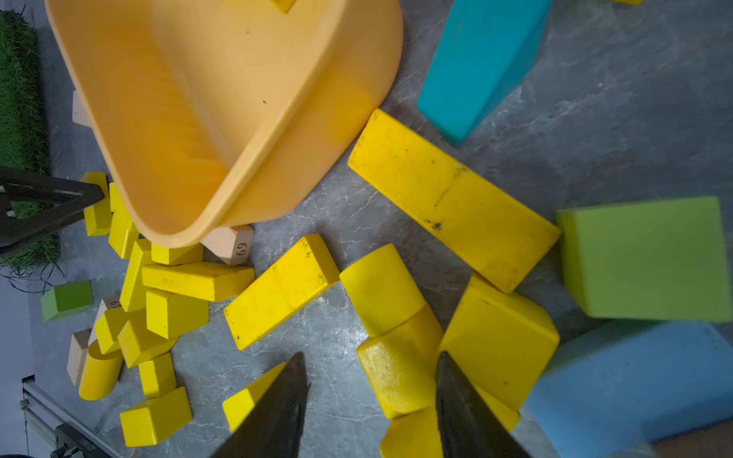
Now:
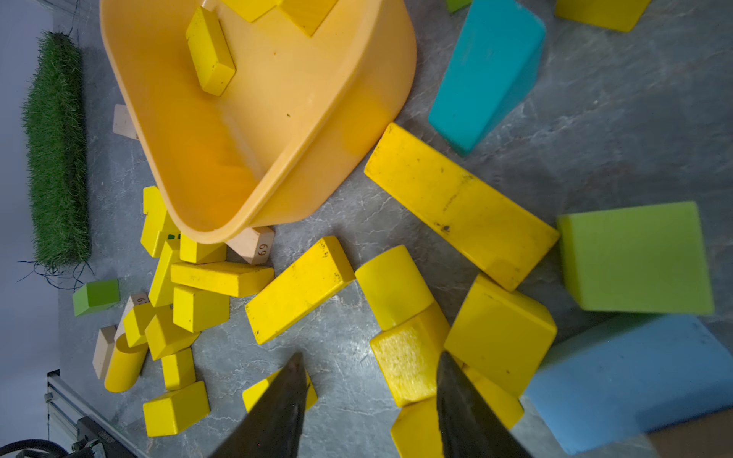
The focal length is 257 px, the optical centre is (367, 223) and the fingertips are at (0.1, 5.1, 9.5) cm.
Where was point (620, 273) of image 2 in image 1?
[631, 276]
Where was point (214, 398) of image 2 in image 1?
[197, 404]
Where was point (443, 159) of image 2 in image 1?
[434, 149]
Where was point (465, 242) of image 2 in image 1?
[458, 241]
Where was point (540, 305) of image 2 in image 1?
[539, 307]
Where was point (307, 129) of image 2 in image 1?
[275, 117]
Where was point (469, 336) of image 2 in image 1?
[464, 342]
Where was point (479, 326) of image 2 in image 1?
[475, 333]
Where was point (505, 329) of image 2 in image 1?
[503, 337]
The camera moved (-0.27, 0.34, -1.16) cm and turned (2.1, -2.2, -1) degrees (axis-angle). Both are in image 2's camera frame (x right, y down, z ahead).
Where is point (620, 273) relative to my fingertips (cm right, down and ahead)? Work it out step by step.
In image 1: (631, 276)
Lens distortion: small
Without the rotation = (631, 276) rotated by (-2.1, 2.2, 1) degrees = (654, 293)
Parallax in x = 654 - 620 = 34 px
Pixels from centre = 654 - 367 = 287 px
Depth = (focal length * move right - pixels from centre * move ahead) / parallax = (257 * (-0.27) - 287 * (-1.16)) / 34 = (-69.39 - (-332.92)) / 34 = 263.53 / 34 = 7.8 cm
Right of the camera = (x - centre x) * depth / focal length = (620 - 367) * 7.8 / 257 = 7.7 cm
Down from the camera = (y - centre y) * depth / focal length = (273 - 223) * 7.8 / 257 = 1.5 cm
From the fingertips = (right, down, depth) - fingertips = (7.7, 1.5, 7.8) - (0.1, 5.1, 9.5) = (7.6, -3.6, -1.7) cm
Between the fingers? no
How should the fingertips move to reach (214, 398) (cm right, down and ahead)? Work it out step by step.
In image 1: (197, 404)
Lens distortion: small
Without the rotation = (197, 404) rotated by (-2.1, 2.2, 1) degrees = (203, 411)
Parallax in y = 411 - 398 = 13 px
Pixels from centre = 411 - 223 = 188 px
Depth = (focal length * move down - pixels from centre * move ahead) / parallax = (257 * 0.34 - 188 * (-1.16)) / 13 = (87.38 - (-218.08)) / 13 = 305.46 / 13 = 23.5 cm
Right of the camera ≈ -14.0 cm
Down from the camera ≈ 15.0 cm
From the fingertips = (right, down, depth) - fingertips = (-14.0, 15.0, 23.5) - (0.1, 5.1, 9.5) = (-14.1, 9.9, 14.0) cm
Between the fingers? no
